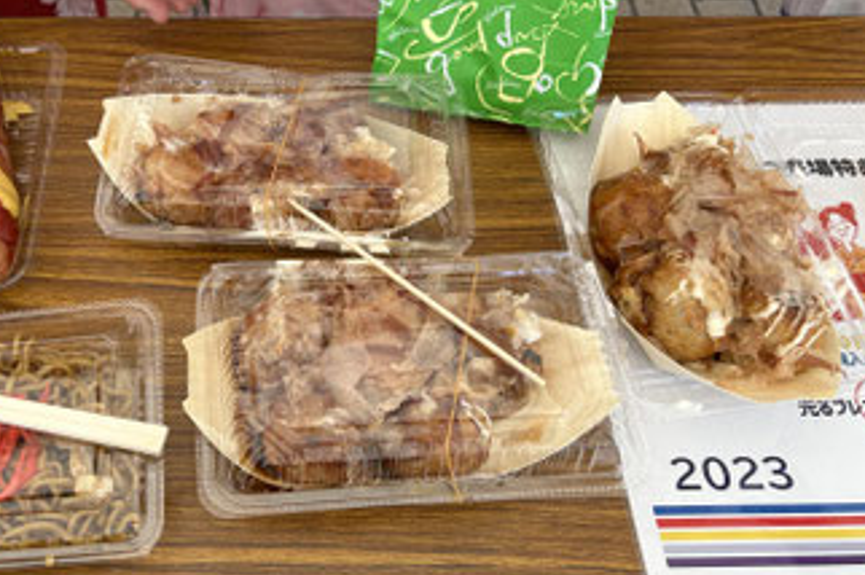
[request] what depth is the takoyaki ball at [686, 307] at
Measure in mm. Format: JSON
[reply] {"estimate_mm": 502}
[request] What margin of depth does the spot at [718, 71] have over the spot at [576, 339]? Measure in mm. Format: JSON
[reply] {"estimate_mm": 124}
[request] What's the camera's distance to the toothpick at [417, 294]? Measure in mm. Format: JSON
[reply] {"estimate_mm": 517}
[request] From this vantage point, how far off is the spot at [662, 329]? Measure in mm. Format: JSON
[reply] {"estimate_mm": 507}
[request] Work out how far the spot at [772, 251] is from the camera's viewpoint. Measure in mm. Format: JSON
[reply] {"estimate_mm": 521}
